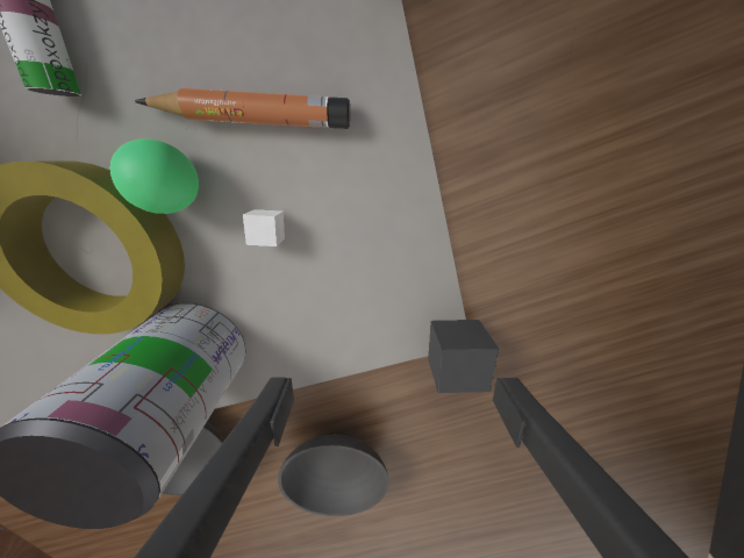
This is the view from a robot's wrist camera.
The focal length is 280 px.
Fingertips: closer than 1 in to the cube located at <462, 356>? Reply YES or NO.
NO

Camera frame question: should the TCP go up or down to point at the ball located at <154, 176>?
Up

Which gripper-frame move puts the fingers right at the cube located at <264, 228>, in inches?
Left by 3.1 in / up by 2.8 in / forward by 2.3 in

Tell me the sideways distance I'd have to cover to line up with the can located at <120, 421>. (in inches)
Left by 4.9 in

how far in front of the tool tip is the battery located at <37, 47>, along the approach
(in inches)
2.2 in

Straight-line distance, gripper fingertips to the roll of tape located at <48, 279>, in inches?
9.6 in

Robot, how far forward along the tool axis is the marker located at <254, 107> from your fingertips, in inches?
2.4 in

